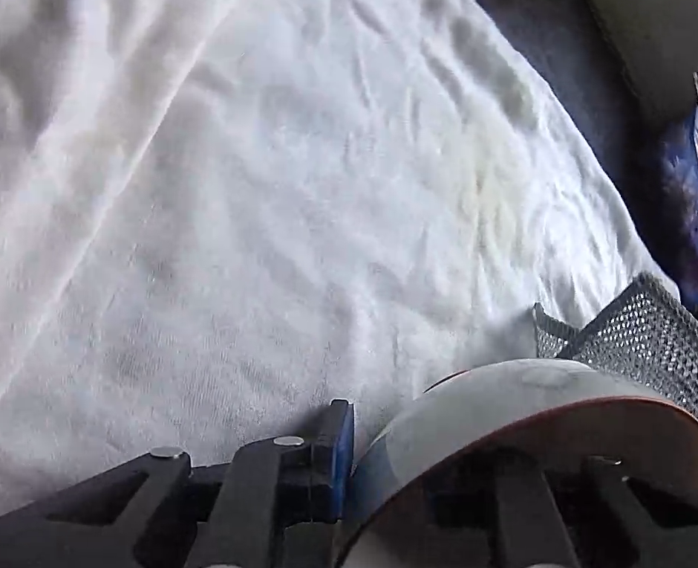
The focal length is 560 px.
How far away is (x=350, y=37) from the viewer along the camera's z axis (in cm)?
18.9

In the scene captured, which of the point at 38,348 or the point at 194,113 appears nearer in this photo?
the point at 38,348

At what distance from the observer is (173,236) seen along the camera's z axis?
5.42 inches

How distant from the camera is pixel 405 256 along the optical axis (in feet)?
0.637

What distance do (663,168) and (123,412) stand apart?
0.376 meters

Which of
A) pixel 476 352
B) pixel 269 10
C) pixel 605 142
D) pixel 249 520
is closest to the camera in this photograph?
pixel 249 520

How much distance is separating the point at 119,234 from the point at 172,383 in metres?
0.039

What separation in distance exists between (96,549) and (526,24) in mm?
326

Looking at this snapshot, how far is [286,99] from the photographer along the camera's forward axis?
6.55 inches

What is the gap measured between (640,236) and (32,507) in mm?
393

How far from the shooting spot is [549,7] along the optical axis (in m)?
0.318

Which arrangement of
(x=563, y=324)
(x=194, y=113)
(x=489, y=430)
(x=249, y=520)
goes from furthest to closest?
(x=563, y=324) > (x=194, y=113) > (x=489, y=430) > (x=249, y=520)

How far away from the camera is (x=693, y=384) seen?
153 mm

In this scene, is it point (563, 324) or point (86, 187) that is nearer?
point (86, 187)

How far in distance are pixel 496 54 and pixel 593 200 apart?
0.381ft

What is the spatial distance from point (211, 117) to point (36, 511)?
0.112m

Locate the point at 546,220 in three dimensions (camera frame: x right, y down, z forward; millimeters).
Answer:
(99, -32, 265)

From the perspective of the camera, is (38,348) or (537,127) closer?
(38,348)

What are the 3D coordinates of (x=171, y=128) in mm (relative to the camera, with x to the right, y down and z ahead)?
(-47, -41, 138)

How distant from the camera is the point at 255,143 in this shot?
0.157 m

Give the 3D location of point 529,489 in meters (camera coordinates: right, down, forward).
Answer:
(0.029, 0.033, 0.082)

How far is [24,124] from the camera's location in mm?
105

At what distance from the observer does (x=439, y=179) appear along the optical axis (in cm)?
21.1
